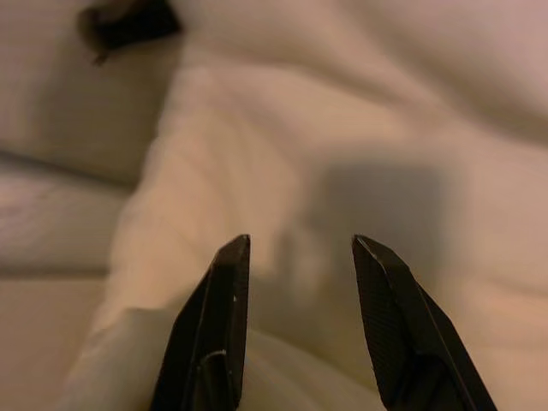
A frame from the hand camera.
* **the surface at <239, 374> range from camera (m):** 0.084
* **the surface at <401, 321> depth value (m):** 0.076
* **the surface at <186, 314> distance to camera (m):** 0.077
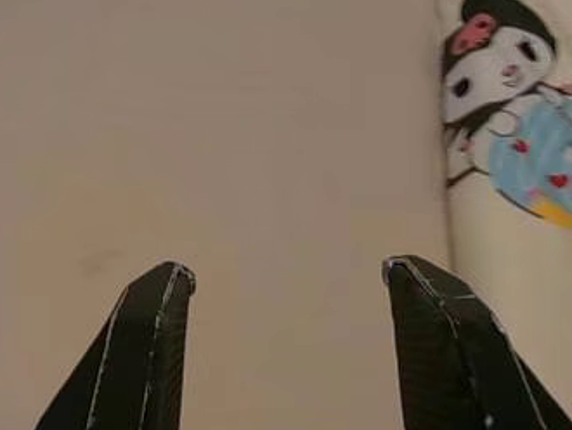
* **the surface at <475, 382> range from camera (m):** 0.078
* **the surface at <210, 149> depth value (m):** 0.543
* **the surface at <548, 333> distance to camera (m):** 0.410
